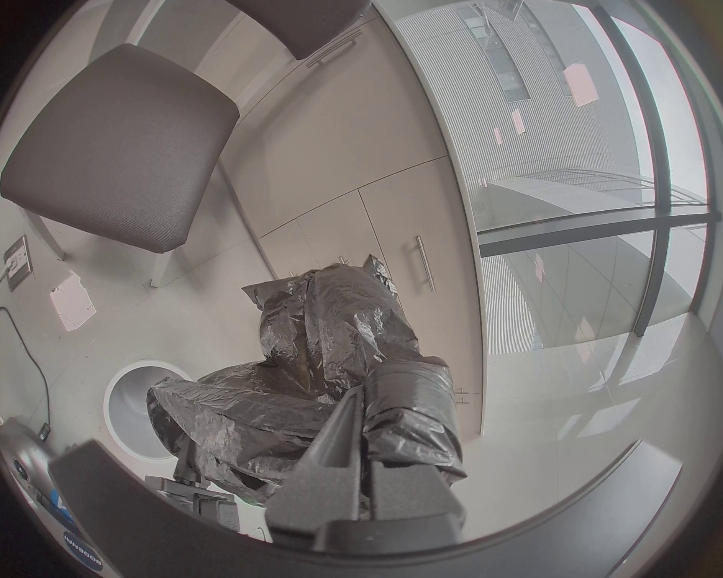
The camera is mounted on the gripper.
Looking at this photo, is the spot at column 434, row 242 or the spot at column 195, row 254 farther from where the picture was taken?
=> The spot at column 195, row 254.
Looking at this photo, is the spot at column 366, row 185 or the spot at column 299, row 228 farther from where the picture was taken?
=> The spot at column 299, row 228.
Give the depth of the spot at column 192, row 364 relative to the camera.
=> 498 millimeters.
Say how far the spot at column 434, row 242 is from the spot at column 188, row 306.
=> 755 millimeters.
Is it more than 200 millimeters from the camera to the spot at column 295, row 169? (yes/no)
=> Yes.
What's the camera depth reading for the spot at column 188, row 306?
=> 519 millimeters.
